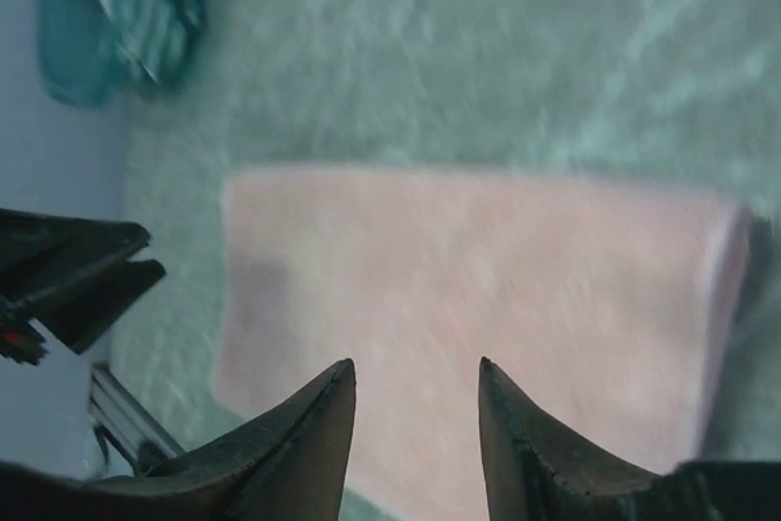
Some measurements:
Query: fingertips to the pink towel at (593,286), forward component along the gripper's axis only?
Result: 2.6 in.
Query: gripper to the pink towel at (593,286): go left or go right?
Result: Right.
